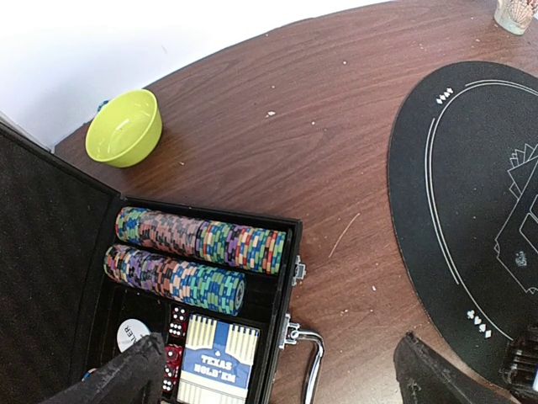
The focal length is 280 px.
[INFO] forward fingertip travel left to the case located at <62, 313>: 93 millimetres
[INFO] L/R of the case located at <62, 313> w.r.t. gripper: left
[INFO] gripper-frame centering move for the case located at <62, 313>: left: 230 millimetres / down: 108 millimetres
